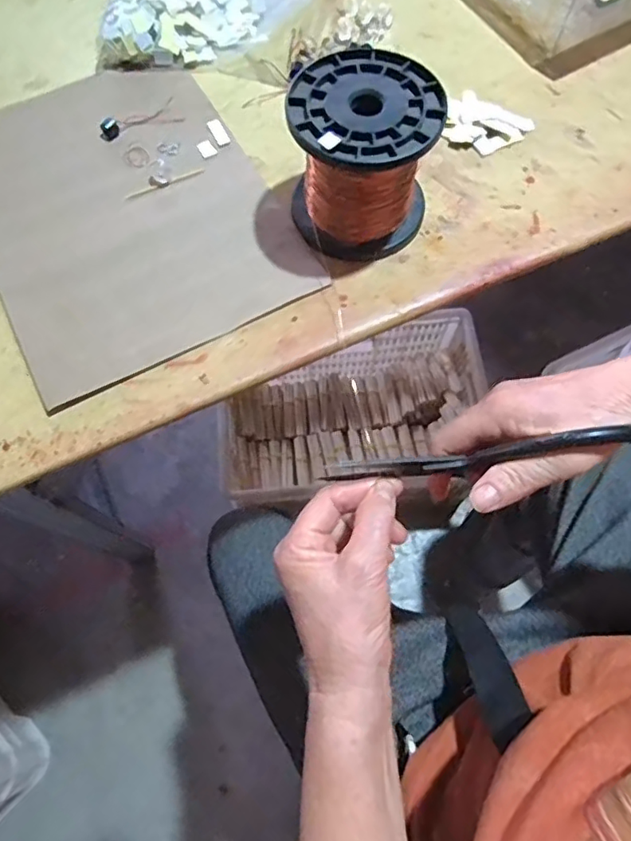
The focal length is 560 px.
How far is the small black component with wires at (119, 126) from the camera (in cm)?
44.3
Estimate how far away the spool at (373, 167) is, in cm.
37.3
